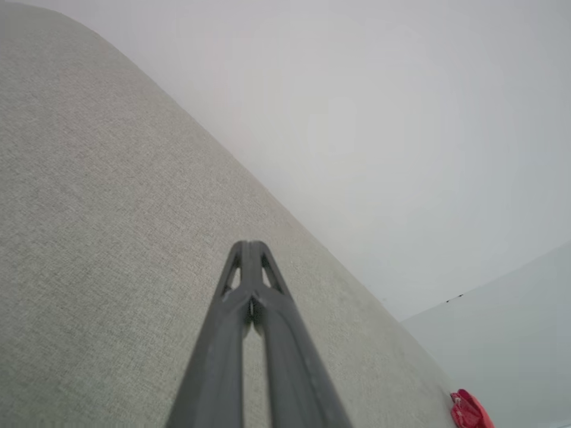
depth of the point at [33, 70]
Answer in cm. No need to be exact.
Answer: 24 cm.
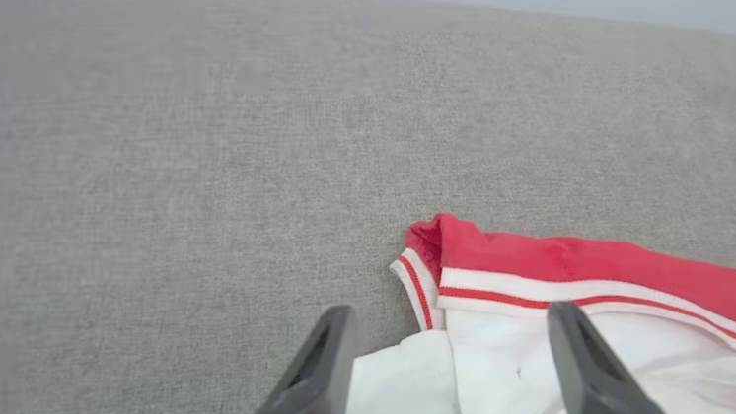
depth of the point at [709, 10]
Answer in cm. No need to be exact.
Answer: 52 cm.
